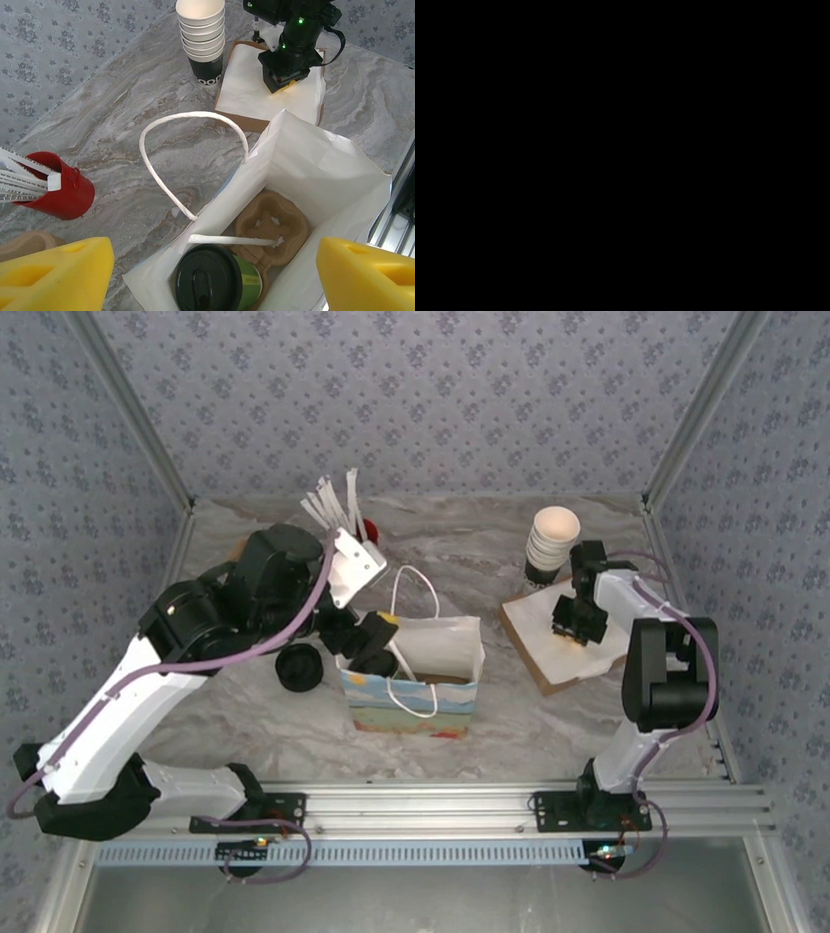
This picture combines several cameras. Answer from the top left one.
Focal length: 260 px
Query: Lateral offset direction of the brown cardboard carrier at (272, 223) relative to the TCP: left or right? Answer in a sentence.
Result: The brown cardboard carrier at (272, 223) lies to the gripper's right.
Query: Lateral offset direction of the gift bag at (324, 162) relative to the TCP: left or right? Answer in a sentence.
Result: The gift bag at (324, 162) lies to the gripper's right.
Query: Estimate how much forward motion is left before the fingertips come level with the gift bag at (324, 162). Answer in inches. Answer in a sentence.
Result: The axial distance from the jaws to the gift bag at (324, 162) is 6.7 in.
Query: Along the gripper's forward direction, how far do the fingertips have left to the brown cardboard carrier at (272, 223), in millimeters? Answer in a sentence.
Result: Depth-wise, along the approach, the brown cardboard carrier at (272, 223) lies in front of the fingers by 291 mm.
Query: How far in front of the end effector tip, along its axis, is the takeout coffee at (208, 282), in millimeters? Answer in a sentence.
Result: Along the tool axis, the takeout coffee at (208, 282) sits beyond the tool tip by 127 mm.
